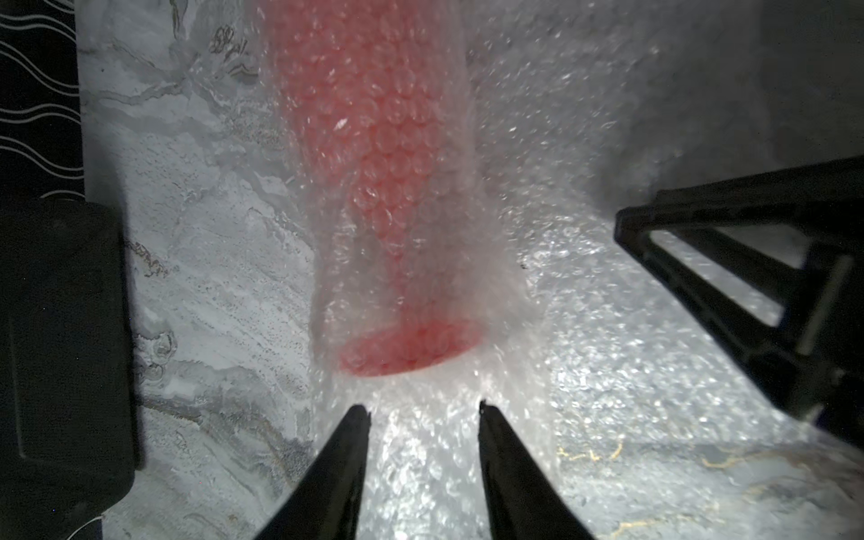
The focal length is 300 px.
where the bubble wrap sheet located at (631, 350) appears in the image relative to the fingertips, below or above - above
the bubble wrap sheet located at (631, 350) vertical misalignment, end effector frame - down by 1.0 inches
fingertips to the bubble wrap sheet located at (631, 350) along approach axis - 2.3 inches
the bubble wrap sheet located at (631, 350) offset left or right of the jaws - right by 4.2 inches
